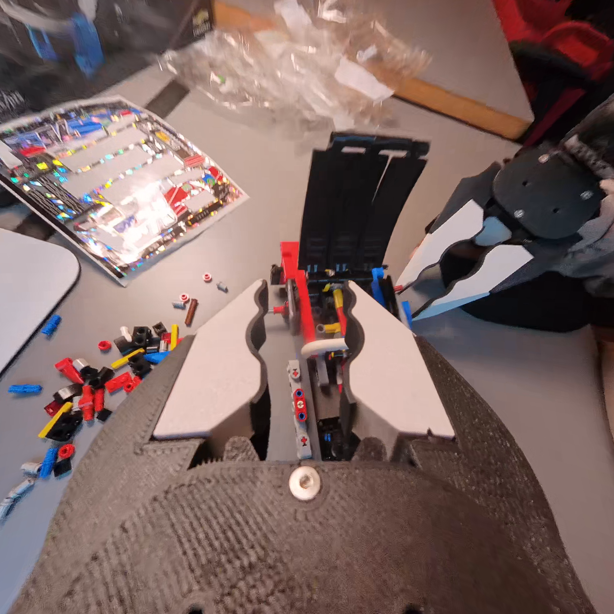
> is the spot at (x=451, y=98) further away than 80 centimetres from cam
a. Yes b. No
b
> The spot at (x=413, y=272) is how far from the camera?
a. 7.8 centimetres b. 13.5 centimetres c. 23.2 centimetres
c
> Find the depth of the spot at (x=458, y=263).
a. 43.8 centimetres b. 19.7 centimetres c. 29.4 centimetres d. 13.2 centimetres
c
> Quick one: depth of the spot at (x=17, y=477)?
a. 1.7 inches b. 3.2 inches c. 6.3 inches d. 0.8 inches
c
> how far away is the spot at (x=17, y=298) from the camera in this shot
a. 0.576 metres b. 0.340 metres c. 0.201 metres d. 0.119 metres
c
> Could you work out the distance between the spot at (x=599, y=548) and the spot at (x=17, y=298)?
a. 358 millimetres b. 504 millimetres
b
